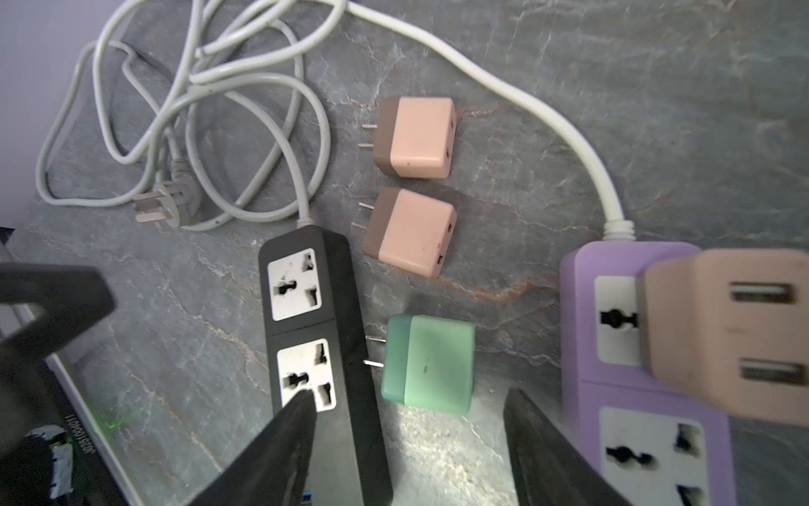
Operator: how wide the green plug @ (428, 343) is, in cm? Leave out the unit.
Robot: 4.5
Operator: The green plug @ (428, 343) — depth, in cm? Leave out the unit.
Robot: 14.5
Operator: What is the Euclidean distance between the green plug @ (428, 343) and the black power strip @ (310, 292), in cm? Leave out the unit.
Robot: 7.6
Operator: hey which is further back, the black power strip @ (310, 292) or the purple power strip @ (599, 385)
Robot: black power strip
